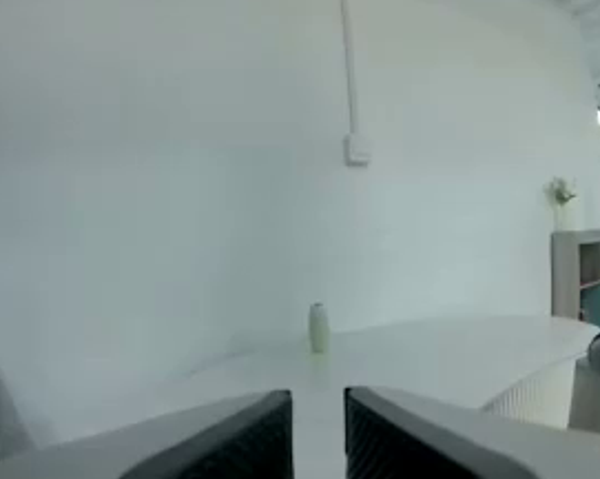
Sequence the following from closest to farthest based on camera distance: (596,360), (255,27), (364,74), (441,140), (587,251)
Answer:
(596,360), (255,27), (364,74), (441,140), (587,251)

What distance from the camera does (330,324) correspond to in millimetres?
1012

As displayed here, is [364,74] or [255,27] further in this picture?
[364,74]

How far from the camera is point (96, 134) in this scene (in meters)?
0.786

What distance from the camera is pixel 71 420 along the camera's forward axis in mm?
754

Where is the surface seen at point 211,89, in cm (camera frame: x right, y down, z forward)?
(-26.0, -43.3, 89.2)

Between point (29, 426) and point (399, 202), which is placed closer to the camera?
point (29, 426)

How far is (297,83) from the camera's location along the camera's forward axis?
3.227 ft

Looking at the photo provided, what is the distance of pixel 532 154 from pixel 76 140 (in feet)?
6.055

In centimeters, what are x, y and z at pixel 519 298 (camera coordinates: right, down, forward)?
(97.4, 27.4, 132.1)

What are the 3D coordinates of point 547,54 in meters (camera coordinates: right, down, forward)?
(1.469, -1.073, 1.511)

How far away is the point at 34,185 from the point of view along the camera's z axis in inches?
28.83

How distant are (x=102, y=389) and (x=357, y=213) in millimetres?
901

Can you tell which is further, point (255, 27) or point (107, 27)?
point (255, 27)

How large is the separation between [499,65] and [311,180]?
3.890ft

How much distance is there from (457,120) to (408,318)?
0.800 meters

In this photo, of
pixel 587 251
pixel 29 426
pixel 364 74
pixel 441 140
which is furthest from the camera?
pixel 587 251

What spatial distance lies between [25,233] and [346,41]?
1.163 m

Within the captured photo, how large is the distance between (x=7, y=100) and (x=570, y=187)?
2.226 meters

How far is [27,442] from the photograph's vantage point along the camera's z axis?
70.4cm

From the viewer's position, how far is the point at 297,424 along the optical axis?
1.686ft

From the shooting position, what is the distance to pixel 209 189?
2.928 ft

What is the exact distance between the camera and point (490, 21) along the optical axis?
1337mm
